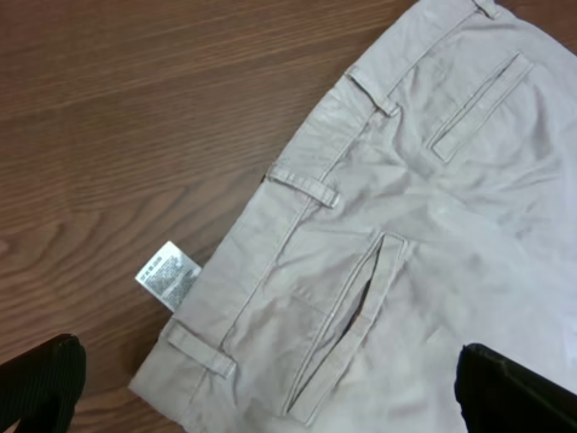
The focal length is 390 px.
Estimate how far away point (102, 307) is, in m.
0.27
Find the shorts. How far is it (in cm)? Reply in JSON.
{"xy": [445, 229], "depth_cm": 30.0}
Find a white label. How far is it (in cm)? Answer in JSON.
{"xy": [168, 273], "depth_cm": 28.4}
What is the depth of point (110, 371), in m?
0.27
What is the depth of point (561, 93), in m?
0.36
